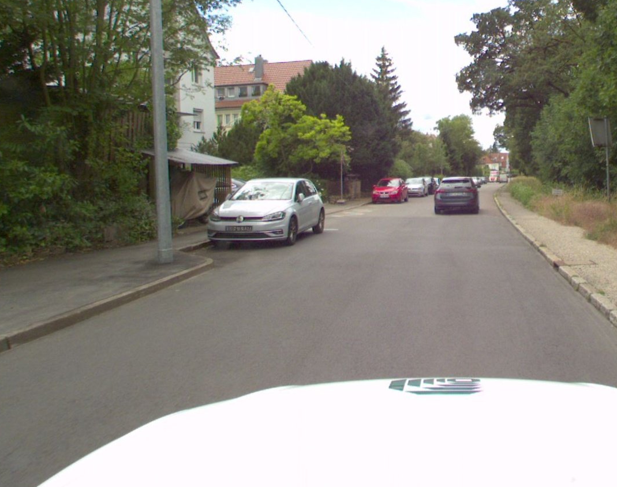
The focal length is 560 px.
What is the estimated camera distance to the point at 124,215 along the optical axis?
13335 mm

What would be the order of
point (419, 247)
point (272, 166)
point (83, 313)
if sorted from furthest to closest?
point (272, 166) → point (419, 247) → point (83, 313)

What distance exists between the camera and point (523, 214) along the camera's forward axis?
18.5m

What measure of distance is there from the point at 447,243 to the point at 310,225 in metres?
3.66

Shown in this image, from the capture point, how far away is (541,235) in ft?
38.9

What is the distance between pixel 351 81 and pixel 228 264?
26863 mm

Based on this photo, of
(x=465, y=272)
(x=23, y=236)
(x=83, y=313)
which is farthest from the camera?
(x=23, y=236)

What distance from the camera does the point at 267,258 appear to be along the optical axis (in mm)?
10598

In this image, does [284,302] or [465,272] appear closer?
[284,302]

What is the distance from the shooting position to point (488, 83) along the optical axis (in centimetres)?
4736

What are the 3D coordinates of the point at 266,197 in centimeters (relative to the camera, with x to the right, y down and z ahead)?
(-88, -119, 1457)

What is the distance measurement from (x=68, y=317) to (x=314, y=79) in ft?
113

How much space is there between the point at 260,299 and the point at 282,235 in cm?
473

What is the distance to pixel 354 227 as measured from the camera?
16833mm

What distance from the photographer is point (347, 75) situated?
3468 centimetres

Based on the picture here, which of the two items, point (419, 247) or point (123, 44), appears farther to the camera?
point (123, 44)

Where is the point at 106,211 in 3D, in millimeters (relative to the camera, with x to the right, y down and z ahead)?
(-3886, -721, 12511)

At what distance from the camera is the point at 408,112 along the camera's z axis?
2696 inches

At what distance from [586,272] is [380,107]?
94.8 ft

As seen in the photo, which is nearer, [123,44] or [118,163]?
[123,44]

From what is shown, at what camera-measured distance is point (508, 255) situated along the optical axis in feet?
32.4

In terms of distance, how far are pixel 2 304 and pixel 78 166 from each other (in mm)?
6047

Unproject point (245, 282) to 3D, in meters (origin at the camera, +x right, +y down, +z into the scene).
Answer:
(-0.78, 0.51, 8.47)
